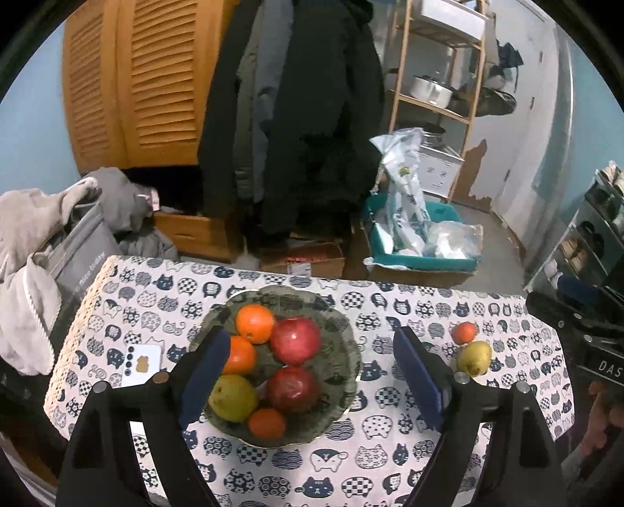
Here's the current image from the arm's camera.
Find the distance between the spot at pixel <243, 392> and the spot at pixel <259, 441>.
a. 3.8cm b. 6.6cm
b.
Find the distance between the spot at pixel <298, 353> and the spot at pixel <148, 330>.
a. 68.4cm b. 27.8cm c. 43.6cm d. 107.2cm
b.
Find the distance between the spot at pixel <199, 152> and the spot at pixel <285, 332>.
a. 15.1cm b. 52.0cm c. 96.7cm d. 28.0cm
b.
